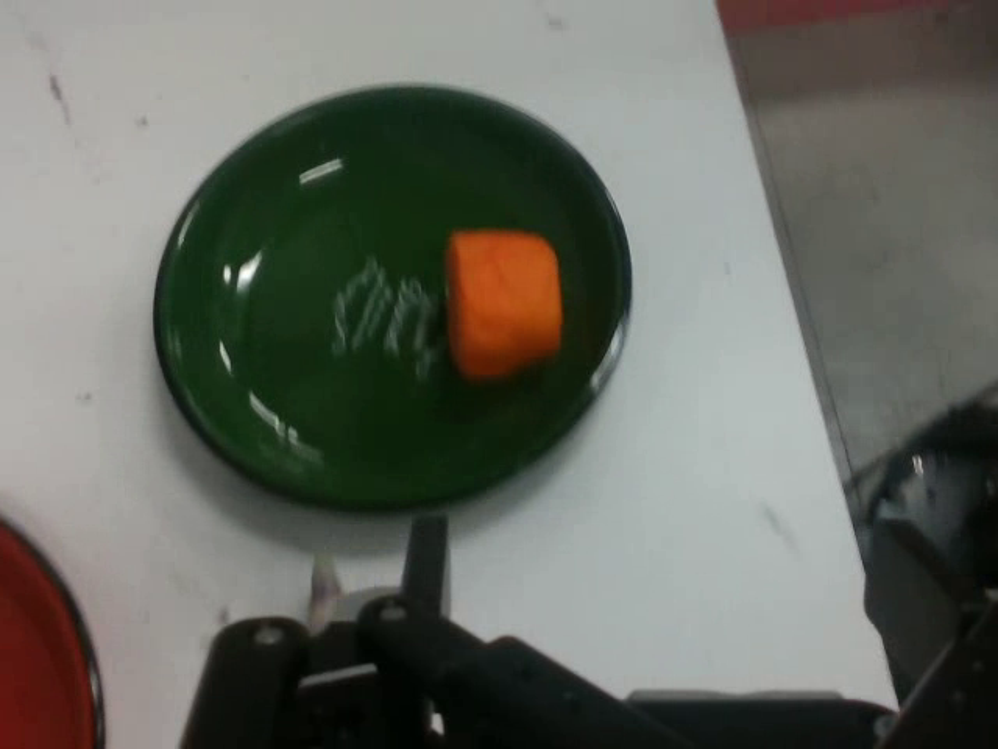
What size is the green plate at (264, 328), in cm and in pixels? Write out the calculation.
Real span ~ 21.3 cm
Opposite edges: (155, 298), (630, 298)
Span in the image = 630 - 155 = 475 px
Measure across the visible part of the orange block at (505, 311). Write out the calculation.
Real span ~ 6.5 cm
Opposite edges: (503, 229), (507, 376)
Span in the image = sqrt((507 - 503)**2 + (376 - 229)**2) = 147 px
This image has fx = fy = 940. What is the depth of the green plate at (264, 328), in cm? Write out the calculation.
Depth = focal length * real span / span in the image = 940 * 21.3 / 475 = 42.2 cm
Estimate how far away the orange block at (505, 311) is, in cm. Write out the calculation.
Depth = focal length * real span / span in the image = 940 * 6.5 / 147 = 41.6 cm
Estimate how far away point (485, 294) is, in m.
0.40
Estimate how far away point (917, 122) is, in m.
1.14
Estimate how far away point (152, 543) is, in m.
0.41
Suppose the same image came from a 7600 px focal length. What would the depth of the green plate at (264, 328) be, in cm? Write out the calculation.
Depth = focal length * real span / span in the image = 7600 * 21.3 / 475 = 340.8 cm
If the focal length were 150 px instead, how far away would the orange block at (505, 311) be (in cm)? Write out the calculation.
Depth = focal length * real span / span in the image = 150 * 6.5 / 147 = 6.6 cm
